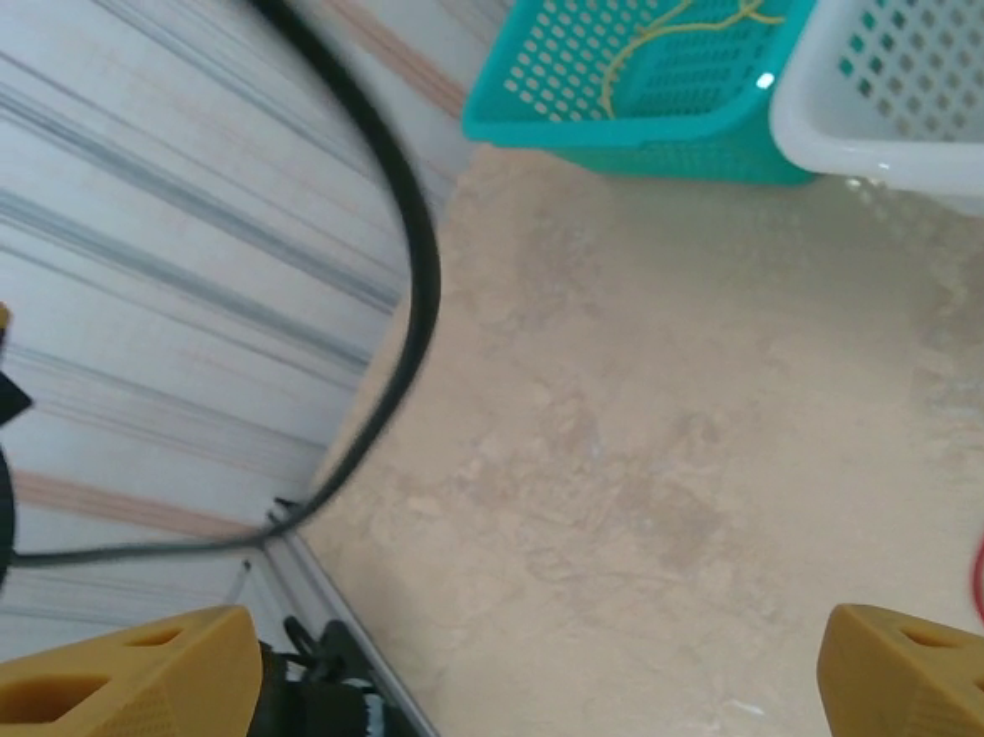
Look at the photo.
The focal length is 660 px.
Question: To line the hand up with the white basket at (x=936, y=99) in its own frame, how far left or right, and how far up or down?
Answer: right: 17.4 cm, up: 6.0 cm

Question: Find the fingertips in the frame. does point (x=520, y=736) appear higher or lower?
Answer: lower

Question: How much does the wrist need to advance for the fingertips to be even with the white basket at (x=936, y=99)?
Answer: about 25.0 cm

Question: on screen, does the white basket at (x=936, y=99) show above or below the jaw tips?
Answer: above

